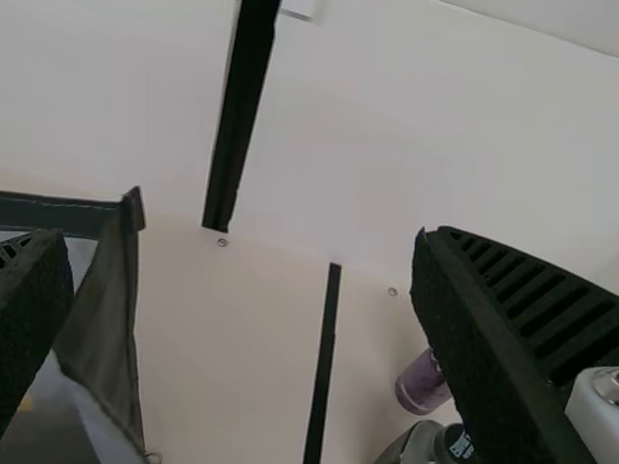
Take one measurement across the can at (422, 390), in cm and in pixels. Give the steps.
Actual size ≈ 6.3 cm
Endpoints: (409, 364), (433, 411)
Size in the image = √((433 - 409)² + (411 - 364)²) = 53 px
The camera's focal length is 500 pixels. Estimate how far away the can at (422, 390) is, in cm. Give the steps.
Depth = focal length × actual size / size in the image = 500 × 6.3 / 53 = 59.4 cm
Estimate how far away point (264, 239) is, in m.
0.723
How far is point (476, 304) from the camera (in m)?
0.085
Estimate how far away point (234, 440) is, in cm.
54.7
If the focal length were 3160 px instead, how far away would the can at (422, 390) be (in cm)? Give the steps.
Depth = focal length × actual size / size in the image = 3160 × 6.3 / 53 = 375.6 cm
